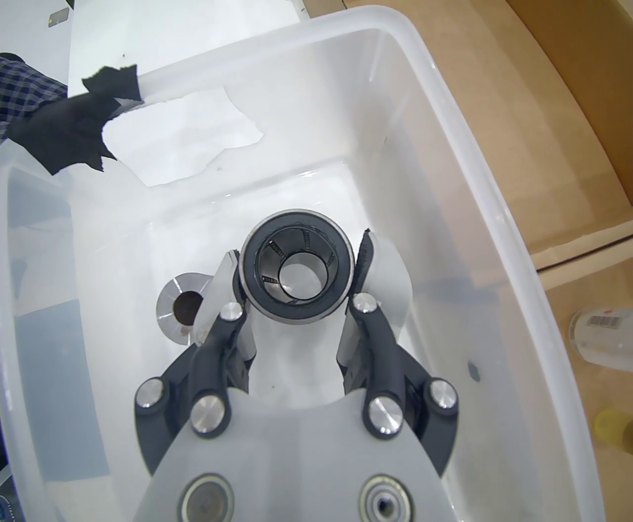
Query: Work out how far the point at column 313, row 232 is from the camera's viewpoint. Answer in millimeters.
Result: 107 millimetres
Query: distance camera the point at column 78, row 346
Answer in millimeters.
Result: 171 millimetres
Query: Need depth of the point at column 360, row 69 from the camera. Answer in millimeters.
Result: 111 millimetres
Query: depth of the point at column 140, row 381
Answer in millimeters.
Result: 165 millimetres
